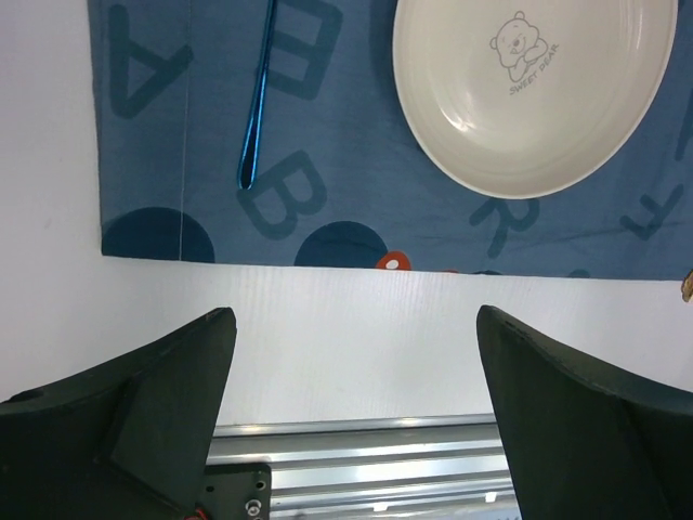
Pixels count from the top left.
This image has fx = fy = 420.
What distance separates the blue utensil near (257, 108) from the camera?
roughly 27 centimeters
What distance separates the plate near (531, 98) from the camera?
roughly 30 centimeters
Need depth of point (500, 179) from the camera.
roughly 30 centimeters
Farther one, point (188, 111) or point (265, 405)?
point (265, 405)
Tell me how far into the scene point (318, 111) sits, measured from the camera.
roughly 28 centimeters
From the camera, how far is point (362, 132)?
roughly 29 centimeters
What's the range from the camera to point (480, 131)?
roughly 30 centimeters
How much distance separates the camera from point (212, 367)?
roughly 13 centimeters
